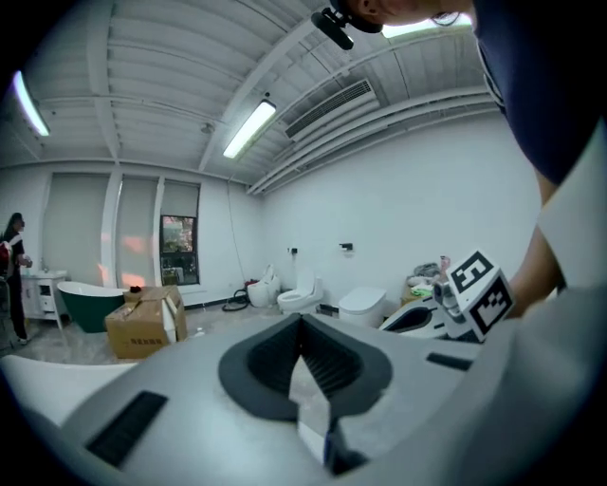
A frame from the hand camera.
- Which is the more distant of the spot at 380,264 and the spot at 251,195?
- The spot at 251,195
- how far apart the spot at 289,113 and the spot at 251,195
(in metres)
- 2.25 metres
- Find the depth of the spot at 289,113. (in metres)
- 1.57 metres
